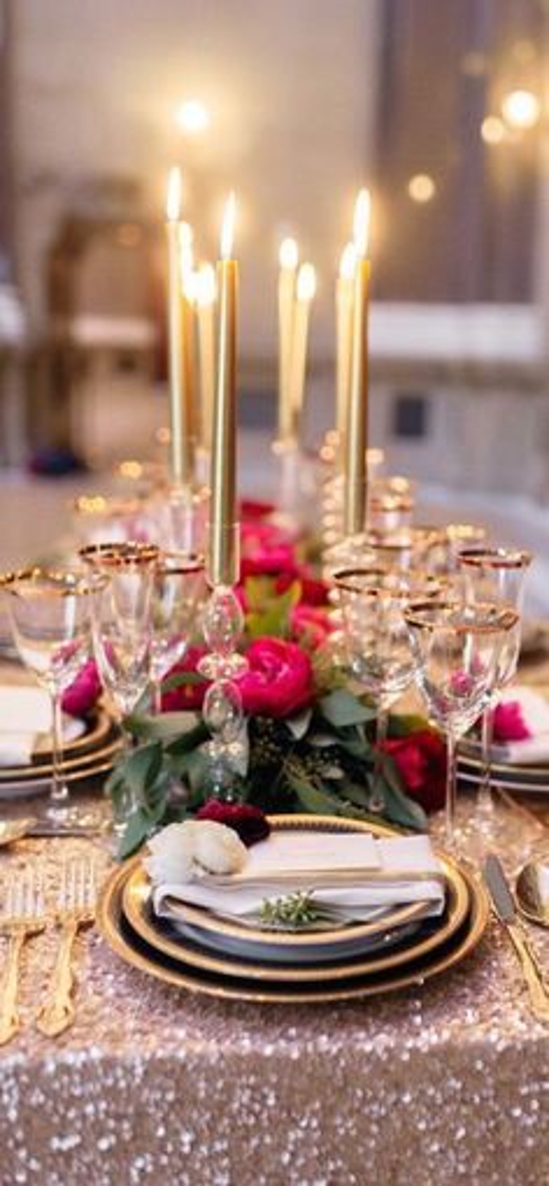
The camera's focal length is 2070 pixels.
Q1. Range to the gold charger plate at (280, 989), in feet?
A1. 5.0 feet

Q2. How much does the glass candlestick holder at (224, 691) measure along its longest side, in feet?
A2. 0.6 feet

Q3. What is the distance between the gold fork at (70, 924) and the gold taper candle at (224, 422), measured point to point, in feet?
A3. 1.4 feet

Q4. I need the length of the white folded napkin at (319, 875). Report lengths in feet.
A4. 0.7 feet

